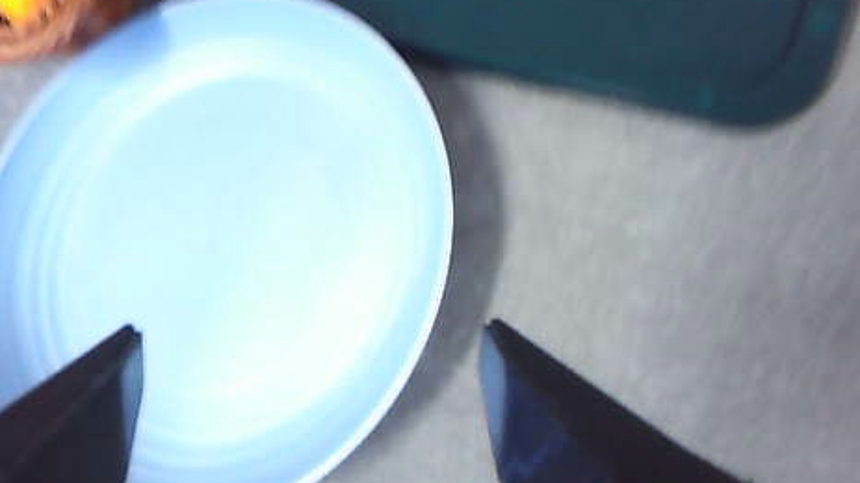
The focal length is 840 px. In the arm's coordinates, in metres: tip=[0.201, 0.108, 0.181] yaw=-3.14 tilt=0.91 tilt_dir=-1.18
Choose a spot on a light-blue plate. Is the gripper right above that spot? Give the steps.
Light-blue plate: at (227, 186)
Spot straight below the gripper: (537, 456)
Offset right in the picture ≈ -0.109 m
Offset up in the picture ≈ 0.102 m
Picture right, in the arm's axes = (cos(yaw), sin(yaw)) = (cos(-3.14), sin(-3.14)) = (-1.000, -0.002)
Picture up, in the arm's axes = (-sin(yaw), cos(yaw)) = (0.002, -1.000)
Move = offset right × picture right + offset up × picture up = -0.109 × (-1.000, -0.002) + 0.102 × (0.002, -1.000) = (0.109, -0.102) m
Target = tip + move = (0.201, 0.108) + (0.109, -0.102) = (0.310, 0.006) m
Length of the move = √(0.109² + (-0.102)²) = 0.149 m
Lined up (within 0.02 m)? 0.149 ≥ 0.02, so no
